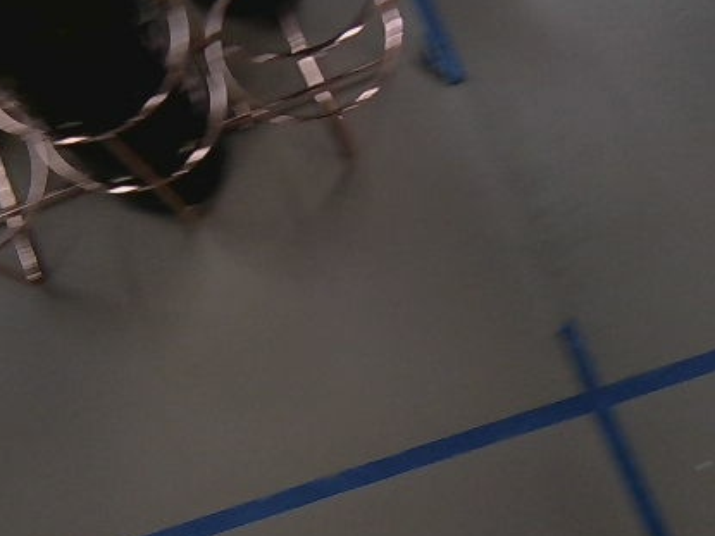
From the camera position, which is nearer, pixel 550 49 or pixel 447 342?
pixel 447 342

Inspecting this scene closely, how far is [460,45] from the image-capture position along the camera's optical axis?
1.413ft

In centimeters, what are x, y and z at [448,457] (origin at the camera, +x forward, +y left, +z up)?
(38.1, -4.4, -9.1)

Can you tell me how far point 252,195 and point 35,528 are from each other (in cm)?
19.5

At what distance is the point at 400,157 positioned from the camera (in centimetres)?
41.8

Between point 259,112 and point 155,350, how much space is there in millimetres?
135

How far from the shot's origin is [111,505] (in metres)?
0.384

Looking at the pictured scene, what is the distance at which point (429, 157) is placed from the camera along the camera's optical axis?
417mm

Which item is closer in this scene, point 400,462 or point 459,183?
point 400,462

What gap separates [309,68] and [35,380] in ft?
0.702

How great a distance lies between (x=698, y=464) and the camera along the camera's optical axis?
37.4cm

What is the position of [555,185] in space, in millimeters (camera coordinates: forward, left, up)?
(409, -101, 42)

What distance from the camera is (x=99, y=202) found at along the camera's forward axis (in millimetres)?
421

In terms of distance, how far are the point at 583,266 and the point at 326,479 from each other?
0.538 ft

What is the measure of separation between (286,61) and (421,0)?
0.262 ft

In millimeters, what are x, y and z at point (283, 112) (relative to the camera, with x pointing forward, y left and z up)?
(427, 39, 82)

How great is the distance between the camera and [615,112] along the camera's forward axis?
16.41 inches

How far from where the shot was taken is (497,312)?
39.6 cm

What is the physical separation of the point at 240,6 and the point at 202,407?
0.709ft

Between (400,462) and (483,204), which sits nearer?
(400,462)

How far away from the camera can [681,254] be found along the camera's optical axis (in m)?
0.397
